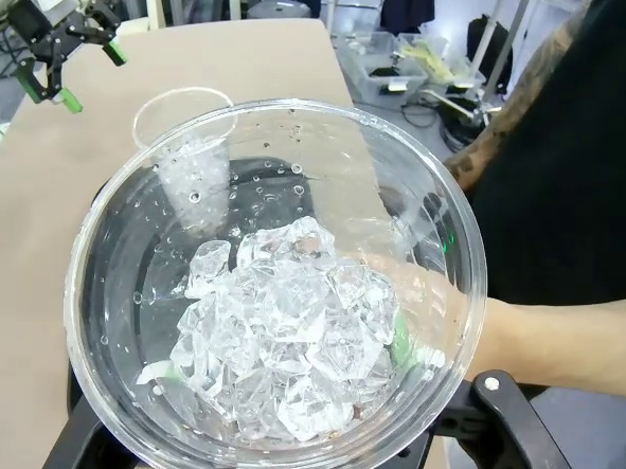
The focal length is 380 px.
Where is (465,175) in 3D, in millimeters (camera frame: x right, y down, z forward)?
(273, -107, 647)

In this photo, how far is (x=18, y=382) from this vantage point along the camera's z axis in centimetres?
30.0

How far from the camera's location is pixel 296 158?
4.60 inches

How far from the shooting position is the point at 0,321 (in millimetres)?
333

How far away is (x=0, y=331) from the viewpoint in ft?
1.073

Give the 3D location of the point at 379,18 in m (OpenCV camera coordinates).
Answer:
(0.428, -1.379, 2.168)

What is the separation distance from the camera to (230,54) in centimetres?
59.3

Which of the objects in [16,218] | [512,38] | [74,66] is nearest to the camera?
[16,218]

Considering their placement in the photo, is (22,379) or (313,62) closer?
(22,379)

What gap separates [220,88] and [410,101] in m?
1.587

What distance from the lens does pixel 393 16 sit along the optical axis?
6.688 feet

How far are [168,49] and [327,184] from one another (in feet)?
2.075

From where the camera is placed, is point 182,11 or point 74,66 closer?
point 74,66

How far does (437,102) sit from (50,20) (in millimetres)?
1872

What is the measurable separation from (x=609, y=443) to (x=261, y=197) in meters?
1.684

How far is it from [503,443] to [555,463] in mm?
15

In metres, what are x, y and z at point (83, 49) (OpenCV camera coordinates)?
(-0.458, -0.373, 0.611)

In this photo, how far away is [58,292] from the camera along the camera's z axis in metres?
0.364

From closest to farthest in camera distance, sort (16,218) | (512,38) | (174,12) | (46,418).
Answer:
(46,418) → (16,218) → (512,38) → (174,12)

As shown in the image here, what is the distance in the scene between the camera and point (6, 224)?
1.292 feet

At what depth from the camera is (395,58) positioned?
1.929 m

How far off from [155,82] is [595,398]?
1.743m

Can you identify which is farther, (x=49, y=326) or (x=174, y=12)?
(x=174, y=12)
